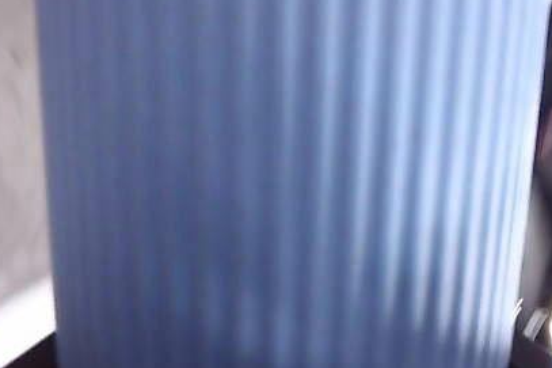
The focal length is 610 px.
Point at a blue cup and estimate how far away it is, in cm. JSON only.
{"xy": [292, 45], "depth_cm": 6.0}
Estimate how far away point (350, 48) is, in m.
0.061
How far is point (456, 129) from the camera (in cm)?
6.5
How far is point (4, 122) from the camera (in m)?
0.308
